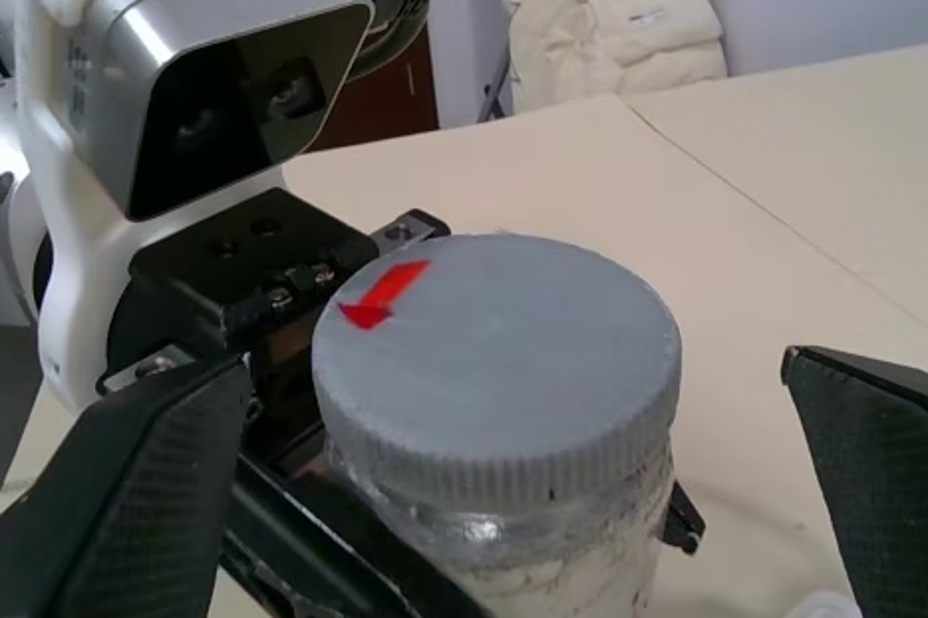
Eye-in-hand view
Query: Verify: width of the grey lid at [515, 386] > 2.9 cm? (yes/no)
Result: yes
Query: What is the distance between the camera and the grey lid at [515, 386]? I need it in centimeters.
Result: 9.8 cm
